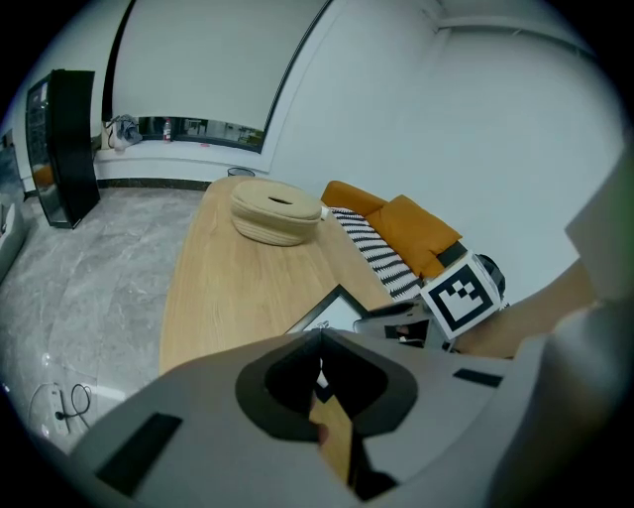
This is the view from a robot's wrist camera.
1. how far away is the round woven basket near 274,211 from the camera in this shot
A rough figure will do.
From the viewpoint of this photo, the round woven basket near 274,211 is 30 centimeters away.
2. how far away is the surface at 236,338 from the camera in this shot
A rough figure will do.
From the viewpoint of this photo, the surface at 236,338 is 18 centimeters away.
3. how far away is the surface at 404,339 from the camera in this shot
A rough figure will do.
From the viewpoint of this photo, the surface at 404,339 is 17 centimeters away.
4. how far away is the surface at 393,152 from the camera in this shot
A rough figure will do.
From the viewpoint of this photo, the surface at 393,152 is 115 centimeters away.
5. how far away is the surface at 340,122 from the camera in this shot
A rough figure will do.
From the viewpoint of this photo, the surface at 340,122 is 105 centimeters away.
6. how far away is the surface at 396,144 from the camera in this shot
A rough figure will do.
From the viewpoint of this photo, the surface at 396,144 is 112 centimeters away.
